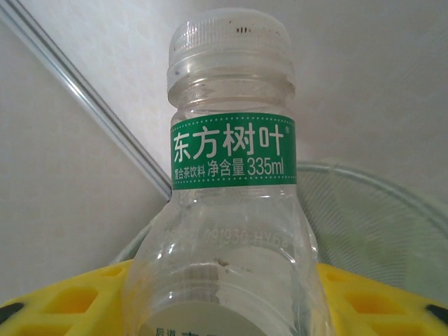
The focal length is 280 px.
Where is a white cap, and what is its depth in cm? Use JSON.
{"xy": [240, 38], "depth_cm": 7.9}
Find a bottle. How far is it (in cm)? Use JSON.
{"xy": [222, 266], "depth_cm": 6.4}
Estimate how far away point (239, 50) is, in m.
0.08
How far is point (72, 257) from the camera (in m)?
0.67
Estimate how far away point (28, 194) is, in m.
0.60
